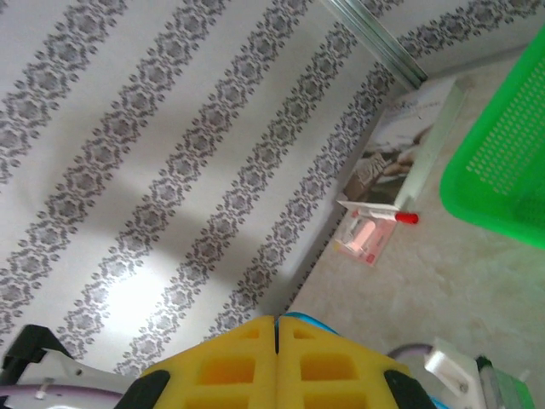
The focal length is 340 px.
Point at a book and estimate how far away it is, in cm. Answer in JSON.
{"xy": [388, 175], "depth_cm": 61.1}
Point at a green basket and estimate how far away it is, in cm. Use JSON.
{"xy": [492, 183], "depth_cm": 42.1}
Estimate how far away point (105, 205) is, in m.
0.628
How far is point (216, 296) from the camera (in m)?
0.731
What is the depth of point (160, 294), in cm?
68.8
